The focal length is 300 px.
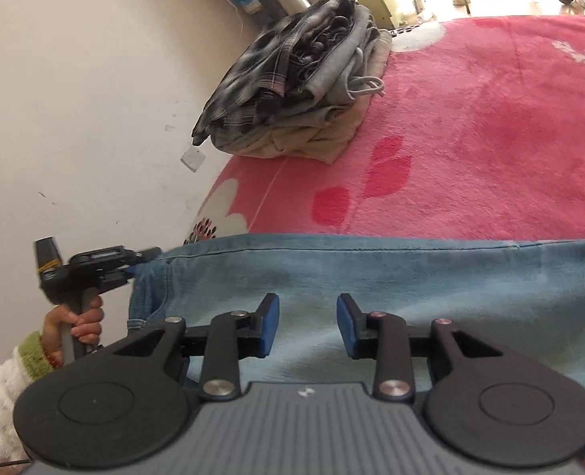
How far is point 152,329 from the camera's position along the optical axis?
0.294 ft

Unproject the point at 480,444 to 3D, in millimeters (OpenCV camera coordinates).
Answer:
(34, 37, 36)

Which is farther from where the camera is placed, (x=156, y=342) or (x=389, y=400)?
(x=156, y=342)

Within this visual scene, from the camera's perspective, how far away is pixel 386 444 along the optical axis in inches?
1.64

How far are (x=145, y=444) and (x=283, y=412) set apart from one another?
0.093ft

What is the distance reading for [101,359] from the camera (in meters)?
0.064

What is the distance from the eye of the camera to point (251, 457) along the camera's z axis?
4.0 centimetres

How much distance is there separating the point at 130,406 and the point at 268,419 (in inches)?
1.18

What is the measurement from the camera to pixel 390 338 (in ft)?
0.268

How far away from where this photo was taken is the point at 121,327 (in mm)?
1232

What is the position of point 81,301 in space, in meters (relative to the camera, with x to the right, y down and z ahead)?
(-0.286, 0.081, 0.323)

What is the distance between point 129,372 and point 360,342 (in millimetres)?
73

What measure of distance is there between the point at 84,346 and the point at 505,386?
43.1 cm

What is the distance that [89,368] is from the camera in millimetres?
59

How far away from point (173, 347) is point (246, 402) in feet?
0.115

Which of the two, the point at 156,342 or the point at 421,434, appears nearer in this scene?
the point at 421,434

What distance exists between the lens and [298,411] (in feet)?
0.172

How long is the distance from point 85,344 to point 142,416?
1.231ft

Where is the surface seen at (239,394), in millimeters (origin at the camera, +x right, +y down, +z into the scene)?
(-12, 35, 59)

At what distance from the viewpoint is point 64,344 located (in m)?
0.287
